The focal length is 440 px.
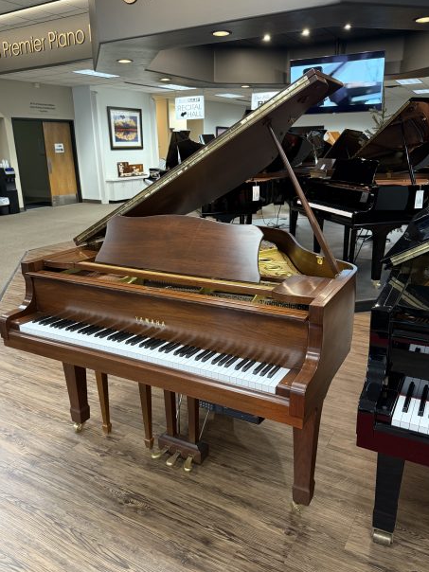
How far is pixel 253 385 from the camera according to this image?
1513 mm

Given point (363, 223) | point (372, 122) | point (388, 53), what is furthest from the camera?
point (372, 122)

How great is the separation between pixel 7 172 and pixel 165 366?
402 inches

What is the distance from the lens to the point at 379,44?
24.6ft

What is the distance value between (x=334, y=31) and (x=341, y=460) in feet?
23.5

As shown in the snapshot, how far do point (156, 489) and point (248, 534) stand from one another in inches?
19.2

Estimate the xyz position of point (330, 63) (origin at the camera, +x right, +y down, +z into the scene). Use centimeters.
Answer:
(180, -343, 679)

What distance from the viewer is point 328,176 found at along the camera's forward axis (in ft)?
19.4

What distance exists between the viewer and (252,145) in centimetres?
211

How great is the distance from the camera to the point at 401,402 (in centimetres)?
149

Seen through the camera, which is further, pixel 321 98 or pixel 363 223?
pixel 363 223

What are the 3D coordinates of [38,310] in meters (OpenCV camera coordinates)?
(-0.90, 0.12, 2.21)

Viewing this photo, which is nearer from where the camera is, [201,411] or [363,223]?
[201,411]

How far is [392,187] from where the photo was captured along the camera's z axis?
175 inches

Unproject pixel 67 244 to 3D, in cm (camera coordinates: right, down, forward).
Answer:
(-123, -35, 365)

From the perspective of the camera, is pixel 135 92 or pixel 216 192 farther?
pixel 135 92

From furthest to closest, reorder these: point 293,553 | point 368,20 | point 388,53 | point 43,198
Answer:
point 43,198 > point 388,53 > point 368,20 > point 293,553

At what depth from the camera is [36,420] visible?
259 cm

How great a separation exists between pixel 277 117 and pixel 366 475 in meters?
1.73

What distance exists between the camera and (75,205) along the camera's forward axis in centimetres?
1222

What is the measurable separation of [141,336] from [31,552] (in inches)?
37.4

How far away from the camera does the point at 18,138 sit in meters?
11.9

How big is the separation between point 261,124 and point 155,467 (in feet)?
5.63
